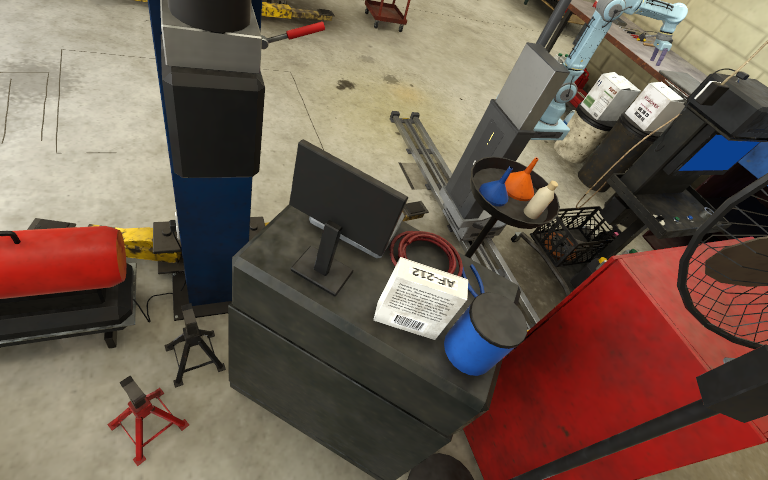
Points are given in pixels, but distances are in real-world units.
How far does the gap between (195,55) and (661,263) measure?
1.352 meters

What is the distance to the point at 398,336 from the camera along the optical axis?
1.039 meters

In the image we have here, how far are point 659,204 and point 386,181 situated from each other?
1.699 m

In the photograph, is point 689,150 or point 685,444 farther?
point 689,150

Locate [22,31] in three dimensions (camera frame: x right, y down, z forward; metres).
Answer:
(-2.617, -1.510, 2.951)

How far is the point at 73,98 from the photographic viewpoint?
104.81 inches

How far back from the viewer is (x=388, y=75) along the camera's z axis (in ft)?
13.388

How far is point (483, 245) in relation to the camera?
9.356 ft

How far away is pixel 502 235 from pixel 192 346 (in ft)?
6.995

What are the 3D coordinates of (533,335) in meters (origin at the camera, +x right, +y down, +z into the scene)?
(0.542, 0.346, 1.477)

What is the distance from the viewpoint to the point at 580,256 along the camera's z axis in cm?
271.6

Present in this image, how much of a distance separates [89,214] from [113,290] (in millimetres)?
745

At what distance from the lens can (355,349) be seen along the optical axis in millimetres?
1058

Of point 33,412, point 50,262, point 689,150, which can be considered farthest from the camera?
point 689,150

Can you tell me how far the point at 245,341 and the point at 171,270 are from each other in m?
0.939

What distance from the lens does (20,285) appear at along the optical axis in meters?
1.377

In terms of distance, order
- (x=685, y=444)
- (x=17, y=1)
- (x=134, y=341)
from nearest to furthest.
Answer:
(x=685, y=444)
(x=134, y=341)
(x=17, y=1)

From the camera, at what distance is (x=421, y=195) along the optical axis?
3.015 metres

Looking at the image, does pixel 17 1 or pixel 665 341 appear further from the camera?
pixel 17 1

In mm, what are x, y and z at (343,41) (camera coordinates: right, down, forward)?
(-426, -2089, 4289)

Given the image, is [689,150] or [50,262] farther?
[689,150]

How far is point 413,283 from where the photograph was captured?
2.986 feet

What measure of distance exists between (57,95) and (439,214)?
2640mm
